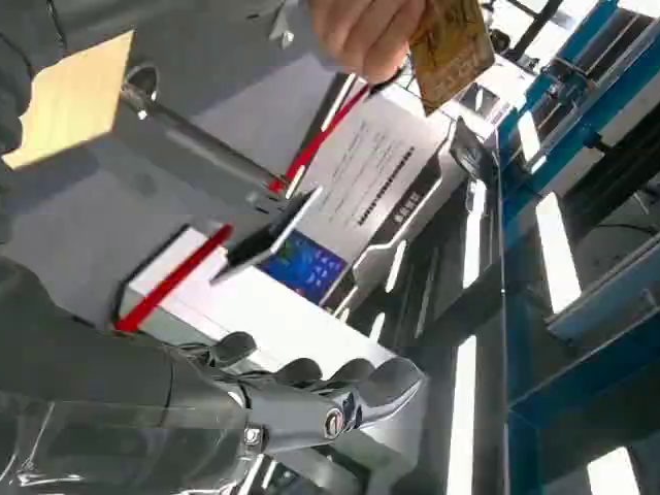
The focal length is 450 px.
Query: From where this photo was taken, how far away is the spot at [129, 223]?
Result: roughly 2.90 metres
Query: distance camera the spot at [259, 43]
Result: roughly 3.18 metres
Query: So how far away from us is the spot at [644, 428] in this picture?
Result: roughly 1.97 metres
Query: whats closer to the camera the spot at [529, 472] or the spot at [182, 228]
Result: the spot at [529, 472]
